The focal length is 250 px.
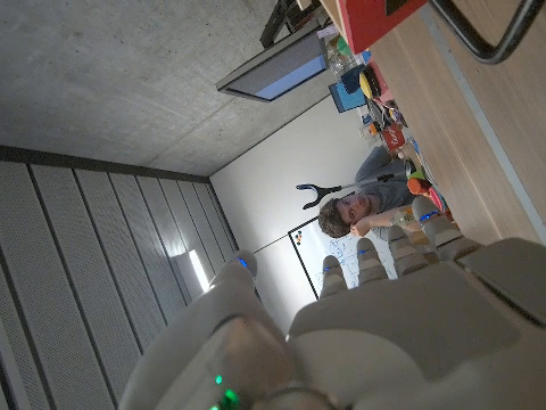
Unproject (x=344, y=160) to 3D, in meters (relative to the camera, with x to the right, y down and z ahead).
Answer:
(0.661, -0.376, 2.261)

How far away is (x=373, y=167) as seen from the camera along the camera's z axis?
144.7cm

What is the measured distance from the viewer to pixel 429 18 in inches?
9.53

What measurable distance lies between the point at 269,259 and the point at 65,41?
1.961 meters

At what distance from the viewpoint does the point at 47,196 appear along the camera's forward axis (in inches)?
57.83

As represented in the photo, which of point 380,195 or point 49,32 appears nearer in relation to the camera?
point 49,32

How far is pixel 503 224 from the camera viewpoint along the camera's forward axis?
26.9cm

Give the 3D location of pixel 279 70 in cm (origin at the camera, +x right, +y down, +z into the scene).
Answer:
(3.1, -46.5, 97.7)

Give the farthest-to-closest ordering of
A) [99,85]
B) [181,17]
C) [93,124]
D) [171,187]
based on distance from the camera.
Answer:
1. [171,187]
2. [93,124]
3. [99,85]
4. [181,17]

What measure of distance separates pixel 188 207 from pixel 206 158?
0.454m

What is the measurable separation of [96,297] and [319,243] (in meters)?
1.474

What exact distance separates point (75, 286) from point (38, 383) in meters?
0.393

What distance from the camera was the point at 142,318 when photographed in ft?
5.096

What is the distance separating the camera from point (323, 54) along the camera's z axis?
1038mm

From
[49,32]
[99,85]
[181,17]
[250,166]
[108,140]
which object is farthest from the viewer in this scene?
[250,166]

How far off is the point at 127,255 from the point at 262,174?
1340 mm

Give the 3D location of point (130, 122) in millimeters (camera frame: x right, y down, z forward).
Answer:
(-827, -443, 1628)

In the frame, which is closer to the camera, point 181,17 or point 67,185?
point 181,17

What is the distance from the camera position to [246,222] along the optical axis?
8.707 feet

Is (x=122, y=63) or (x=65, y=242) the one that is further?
(x=65, y=242)

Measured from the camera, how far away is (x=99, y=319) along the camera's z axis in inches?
54.19

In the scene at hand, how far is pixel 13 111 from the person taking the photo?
1269mm

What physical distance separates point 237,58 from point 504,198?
152.7cm
